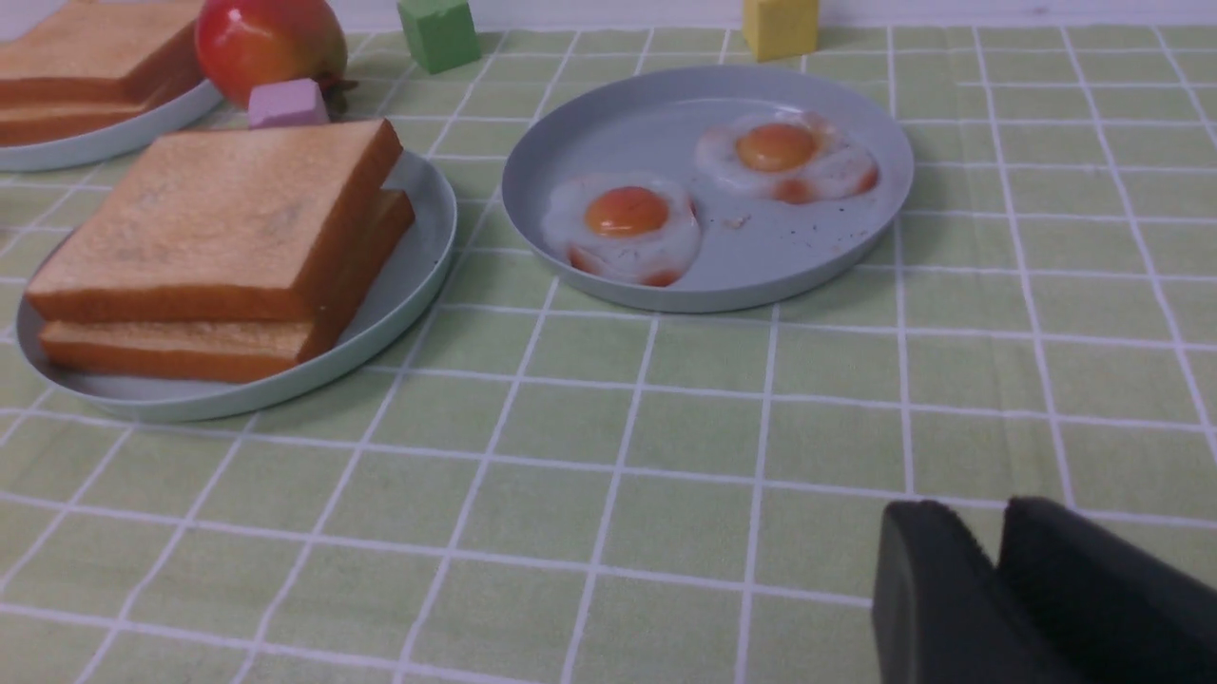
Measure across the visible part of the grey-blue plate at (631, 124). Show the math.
Actual span ≈ 18.2 cm
Edges: (502, 189), (910, 189)
Span in the image = 910 − 502 = 408 px
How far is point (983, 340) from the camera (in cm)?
32.4
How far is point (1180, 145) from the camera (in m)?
0.403
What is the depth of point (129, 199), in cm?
37.3
